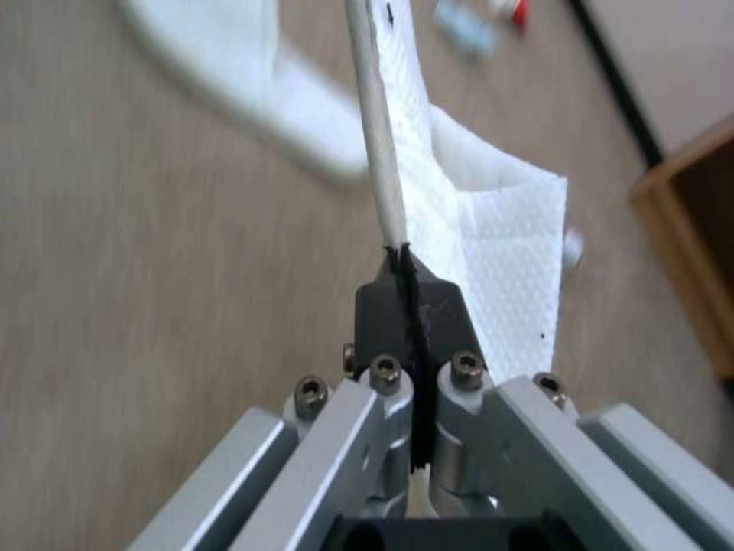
Question: Tell me how far into the scene the surface at (x=305, y=300) sits, measured from the camera. In cm, please.
Answer: 35.3

Question: Tell me how far into the scene the surface at (x=127, y=513) sits, measured from the camera. In cm, please.
Answer: 23.5

Question: Tell me how far into the scene the surface at (x=652, y=79) sits, measured from the camera. In cm, please.
Answer: 111.7

Question: Tell me how far into the scene the surface at (x=294, y=283) sits, measured from the camera. In cm, please.
Answer: 35.3

Question: Tell me how far into the scene the surface at (x=680, y=33) sits, measured from the camera. In cm, please.
Answer: 105.2

